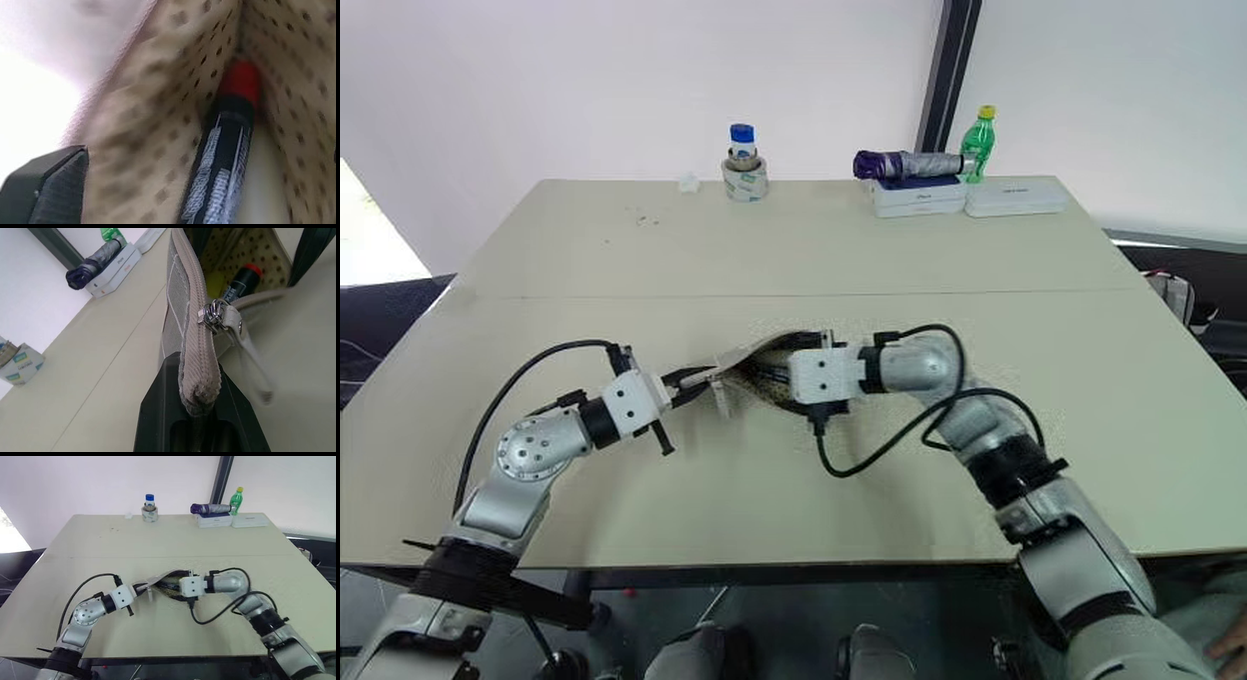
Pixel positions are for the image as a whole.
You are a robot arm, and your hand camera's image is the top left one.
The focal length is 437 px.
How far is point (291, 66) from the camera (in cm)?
14.0
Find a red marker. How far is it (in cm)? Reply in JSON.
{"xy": [211, 203], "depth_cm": 14.7}
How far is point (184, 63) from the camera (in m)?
0.138
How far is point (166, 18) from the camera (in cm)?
11.8
